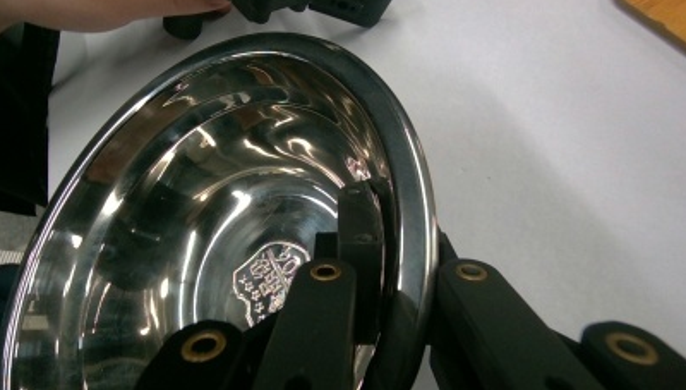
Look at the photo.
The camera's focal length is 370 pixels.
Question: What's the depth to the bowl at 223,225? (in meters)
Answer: 0.134 m

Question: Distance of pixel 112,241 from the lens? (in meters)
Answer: 0.127 m

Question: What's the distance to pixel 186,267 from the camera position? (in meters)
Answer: 0.133 m

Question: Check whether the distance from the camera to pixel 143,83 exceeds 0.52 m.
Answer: no

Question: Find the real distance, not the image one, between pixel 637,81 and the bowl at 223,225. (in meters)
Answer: 0.162 m

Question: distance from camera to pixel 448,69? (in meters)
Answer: 0.170 m

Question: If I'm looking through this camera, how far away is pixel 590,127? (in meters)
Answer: 0.138 m

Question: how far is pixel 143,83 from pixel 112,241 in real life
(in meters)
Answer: 0.165 m

